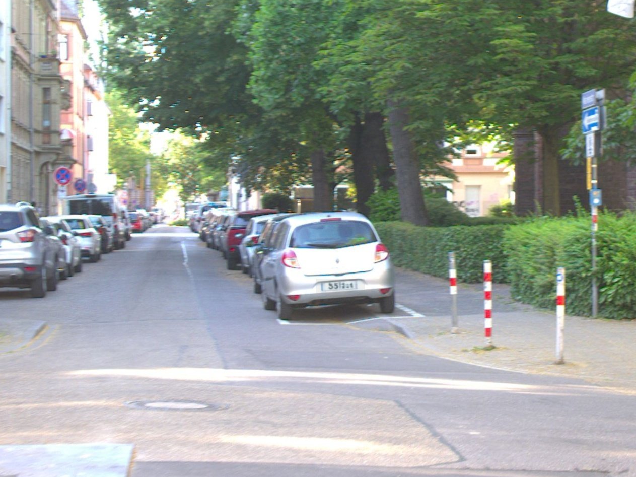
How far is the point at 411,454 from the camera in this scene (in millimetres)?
10212

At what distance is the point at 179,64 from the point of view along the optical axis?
2146 inches

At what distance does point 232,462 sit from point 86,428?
5.64 ft

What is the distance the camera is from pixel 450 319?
74.7 ft

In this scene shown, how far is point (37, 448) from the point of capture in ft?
32.9

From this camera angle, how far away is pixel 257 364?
54.5ft

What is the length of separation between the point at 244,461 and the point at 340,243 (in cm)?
1455

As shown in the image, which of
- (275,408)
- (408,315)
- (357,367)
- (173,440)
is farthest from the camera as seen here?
(408,315)

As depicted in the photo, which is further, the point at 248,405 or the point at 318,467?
the point at 248,405

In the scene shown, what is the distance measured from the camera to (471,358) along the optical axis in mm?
18374

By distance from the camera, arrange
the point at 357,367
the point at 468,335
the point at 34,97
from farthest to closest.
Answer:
the point at 34,97, the point at 468,335, the point at 357,367

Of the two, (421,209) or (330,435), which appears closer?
(330,435)

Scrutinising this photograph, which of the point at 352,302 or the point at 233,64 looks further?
the point at 233,64

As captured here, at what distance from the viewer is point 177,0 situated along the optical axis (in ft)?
171

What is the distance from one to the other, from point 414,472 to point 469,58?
23.1 m

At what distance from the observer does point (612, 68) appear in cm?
3443

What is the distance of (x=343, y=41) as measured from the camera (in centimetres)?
3540

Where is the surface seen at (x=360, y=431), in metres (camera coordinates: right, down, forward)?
(0.28, 1.25, 11.22)

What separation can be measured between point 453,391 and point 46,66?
2625 inches

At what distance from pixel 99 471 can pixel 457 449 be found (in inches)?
95.4

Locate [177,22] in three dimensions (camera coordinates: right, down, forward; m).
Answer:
(-4.27, -6.53, 52.48)

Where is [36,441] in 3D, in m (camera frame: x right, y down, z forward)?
(-1.71, 1.23, 10.54)

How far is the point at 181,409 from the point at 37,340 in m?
8.45
